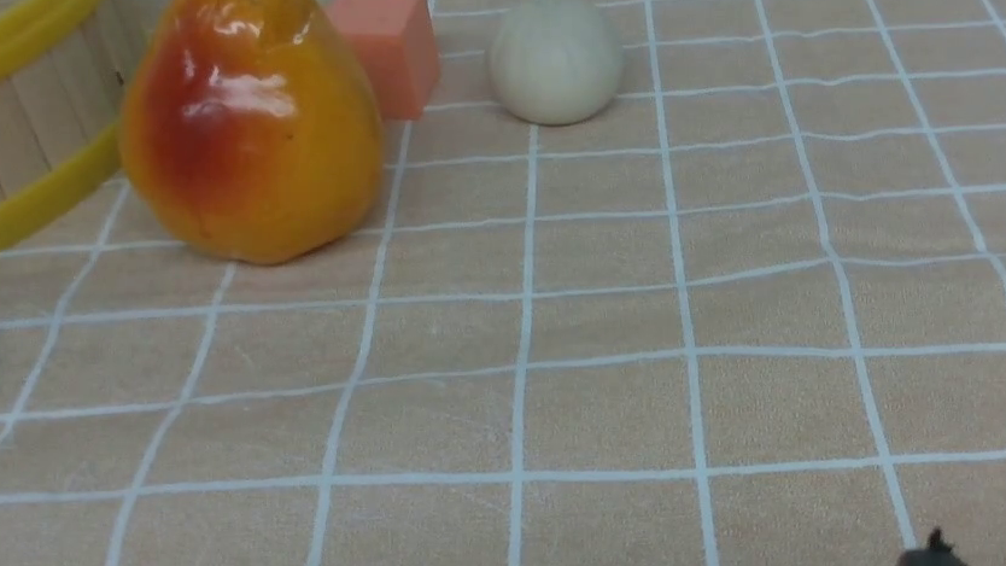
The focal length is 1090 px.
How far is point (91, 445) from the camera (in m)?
0.307
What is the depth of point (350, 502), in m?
0.286
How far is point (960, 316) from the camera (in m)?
0.324
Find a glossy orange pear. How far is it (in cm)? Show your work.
Position in the image: (247, 133)
Edge pixels: (136, 191), (338, 34)
Apparent span = √((338 - 136)² + (191 - 34)²) = 256 px
Physical span ≈ 7.9 cm
Depth = focal length × physical span / apparent span = 1090 × 7.9 / 256 = 33.6 cm
